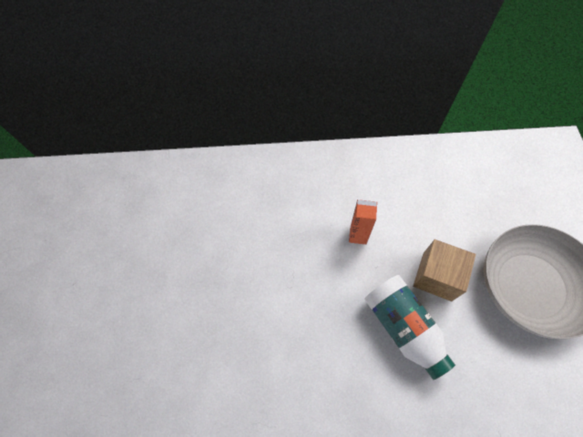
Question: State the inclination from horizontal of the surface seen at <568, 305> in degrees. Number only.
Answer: 26

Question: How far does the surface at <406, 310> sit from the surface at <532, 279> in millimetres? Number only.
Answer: 187

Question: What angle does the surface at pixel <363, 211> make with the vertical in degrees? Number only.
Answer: 90

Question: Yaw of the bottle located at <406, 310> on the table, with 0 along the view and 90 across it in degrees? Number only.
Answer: 27

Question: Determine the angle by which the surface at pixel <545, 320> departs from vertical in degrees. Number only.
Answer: 65

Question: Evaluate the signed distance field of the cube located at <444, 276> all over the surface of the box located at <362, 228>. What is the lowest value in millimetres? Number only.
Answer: 72

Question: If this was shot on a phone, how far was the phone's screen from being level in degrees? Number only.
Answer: 25

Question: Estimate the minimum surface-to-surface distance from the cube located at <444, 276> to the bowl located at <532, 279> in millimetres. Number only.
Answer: 18

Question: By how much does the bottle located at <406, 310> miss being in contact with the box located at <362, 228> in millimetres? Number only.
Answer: 60

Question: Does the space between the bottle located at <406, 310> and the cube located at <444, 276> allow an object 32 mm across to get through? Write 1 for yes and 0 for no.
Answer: 0

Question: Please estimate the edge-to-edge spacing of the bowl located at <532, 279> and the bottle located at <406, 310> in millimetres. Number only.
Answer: 74

